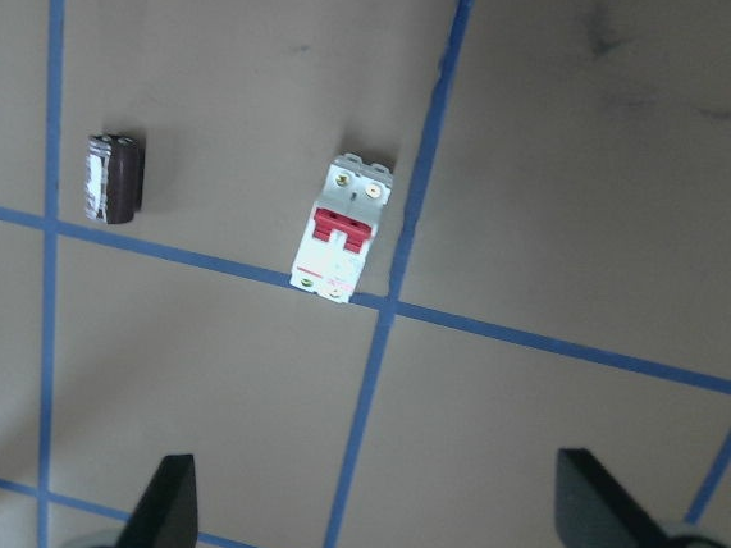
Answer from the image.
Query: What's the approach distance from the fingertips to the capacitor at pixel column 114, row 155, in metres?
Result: 0.207 metres
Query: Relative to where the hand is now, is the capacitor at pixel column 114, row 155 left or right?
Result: Left
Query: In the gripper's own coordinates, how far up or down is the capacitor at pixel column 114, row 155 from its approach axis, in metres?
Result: 0.095 metres up
